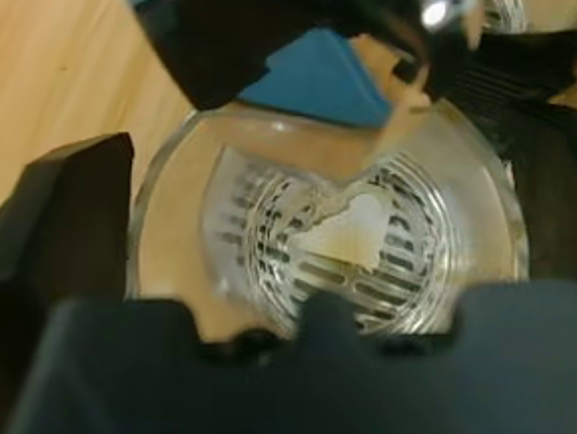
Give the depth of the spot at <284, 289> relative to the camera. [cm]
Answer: 18.5 cm.
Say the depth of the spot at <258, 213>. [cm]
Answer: 18.4 cm.
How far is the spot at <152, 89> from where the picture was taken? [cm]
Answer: 22.6 cm.
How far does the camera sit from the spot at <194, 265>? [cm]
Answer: 18.9 cm.
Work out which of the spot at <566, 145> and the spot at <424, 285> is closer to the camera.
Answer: The spot at <566, 145>.
